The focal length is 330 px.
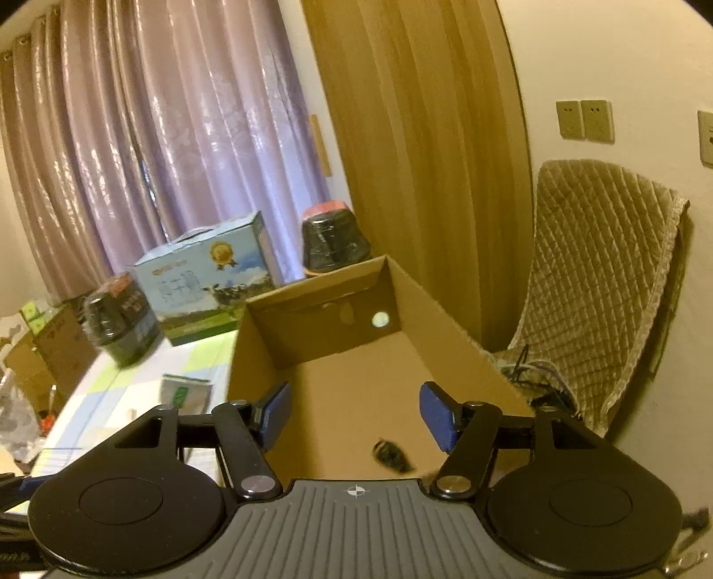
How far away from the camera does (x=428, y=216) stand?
0.790 m

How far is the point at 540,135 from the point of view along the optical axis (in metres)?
0.668

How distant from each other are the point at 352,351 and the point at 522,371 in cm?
49.6

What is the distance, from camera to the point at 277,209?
1.486 metres

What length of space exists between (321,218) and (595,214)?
21.37 inches

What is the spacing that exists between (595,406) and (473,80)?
2.688 ft

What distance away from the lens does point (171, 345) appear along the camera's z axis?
25.90 inches

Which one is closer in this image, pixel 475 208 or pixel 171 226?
pixel 475 208

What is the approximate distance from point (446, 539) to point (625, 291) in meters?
0.657

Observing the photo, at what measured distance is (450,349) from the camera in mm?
318

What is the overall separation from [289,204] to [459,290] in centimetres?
92.7

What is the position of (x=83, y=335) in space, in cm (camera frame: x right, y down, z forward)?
(-131.2, 13.2, 121.2)

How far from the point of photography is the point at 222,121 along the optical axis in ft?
4.166

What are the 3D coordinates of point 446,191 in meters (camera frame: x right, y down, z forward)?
(0.224, -0.287, 0.767)

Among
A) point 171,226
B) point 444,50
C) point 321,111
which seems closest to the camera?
point 444,50

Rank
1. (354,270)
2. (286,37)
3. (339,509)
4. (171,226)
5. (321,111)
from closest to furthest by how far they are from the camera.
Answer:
(339,509), (354,270), (321,111), (286,37), (171,226)

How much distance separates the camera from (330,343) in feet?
1.653

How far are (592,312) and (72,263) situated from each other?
2.321 meters

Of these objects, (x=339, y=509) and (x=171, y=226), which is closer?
(x=339, y=509)

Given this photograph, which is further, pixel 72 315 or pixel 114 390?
pixel 72 315

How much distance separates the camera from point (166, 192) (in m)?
1.352

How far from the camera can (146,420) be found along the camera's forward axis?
74 mm

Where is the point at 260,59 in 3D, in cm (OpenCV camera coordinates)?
(-42.4, -111.3, 115.0)
